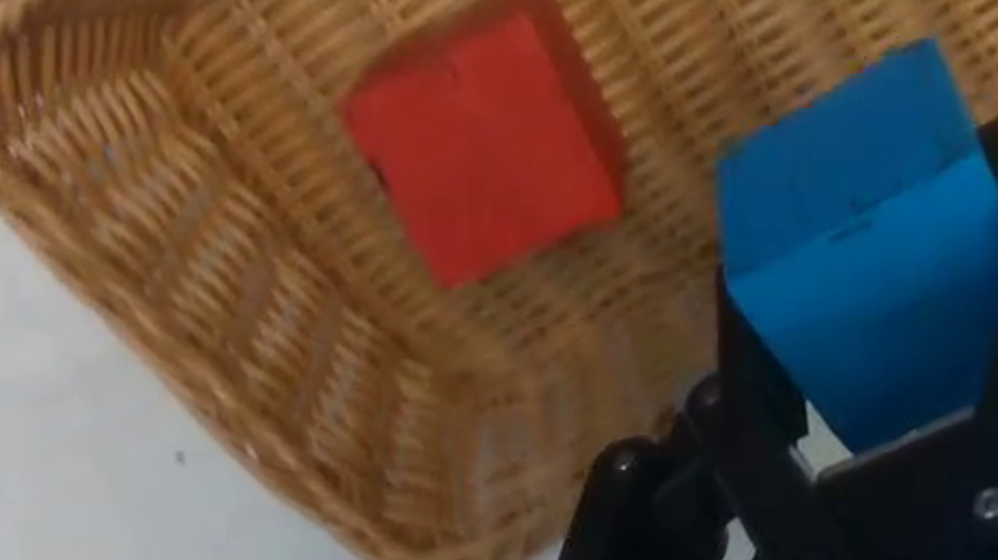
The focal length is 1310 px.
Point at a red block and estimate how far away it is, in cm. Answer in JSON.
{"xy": [490, 136], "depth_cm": 29.5}
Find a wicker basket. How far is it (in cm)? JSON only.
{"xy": [184, 29], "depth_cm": 33.8}
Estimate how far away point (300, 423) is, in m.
0.35
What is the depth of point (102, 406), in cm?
40.6
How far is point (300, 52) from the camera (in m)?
0.34
